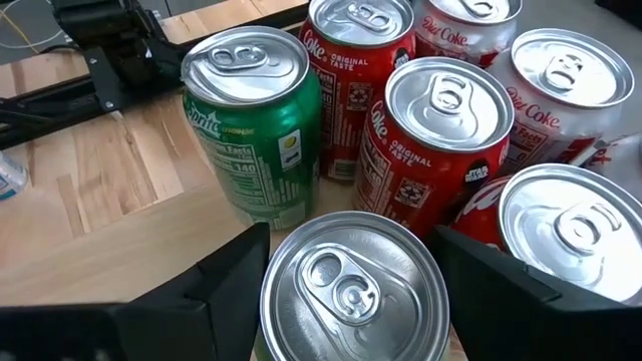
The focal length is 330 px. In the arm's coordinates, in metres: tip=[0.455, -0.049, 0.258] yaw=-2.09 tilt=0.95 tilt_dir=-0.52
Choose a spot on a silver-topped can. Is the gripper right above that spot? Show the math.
Silver-topped can: pixel (351, 286)
Going straight down, the gripper lands at: (358, 235)
Offset right in the image ≈ -0.004 m
Offset up in the image ≈ -0.019 m
Image right, in the arm's axes = (cos(yaw), sin(yaw)) = (cos(-2.09), sin(-2.09)) = (-0.496, -0.868)
Image up, in the arm's axes = (-sin(yaw), cos(yaw)) = (0.868, -0.496)
Move = offset right × image right + offset up × image up = -0.004 × (-0.496, -0.868) + (-0.019) × (0.868, -0.496) = (-0.015, 0.013) m
New position = tip + move = (0.455, -0.049) + (-0.015, 0.013) = (0.440, -0.036) m
Distance to move = √((-0.015)² + 0.013²) = 0.01985 m
Lined up (within 0.02 m)? 0.01985 < 0.02, so yes
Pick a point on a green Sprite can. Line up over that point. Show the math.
Green Sprite can: pixel (252, 131)
Going straight down, the gripper lands at: (358, 235)
Offset right in the image ≈ -0.043 m
Offset up in the image ≈ 0.049 m
Image right, in the arm's axes = (cos(yaw), sin(yaw)) = (cos(-2.09), sin(-2.09)) = (-0.496, -0.868)
Image up, in the arm's axes = (-sin(yaw), cos(yaw)) = (0.868, -0.496)
Move = offset right × image right + offset up × image up = -0.043 × (-0.496, -0.868) + 0.049 × (0.868, -0.496) = (0.064, 0.013) m
New position = tip + move = (0.455, -0.049) + (0.064, 0.013) = (0.519, -0.036) m
Distance to move = √(0.064² + 0.013²) = 0.065 m
Lined up to begin with (within 0.02 m)? 0.065 ≥ 0.02, so no
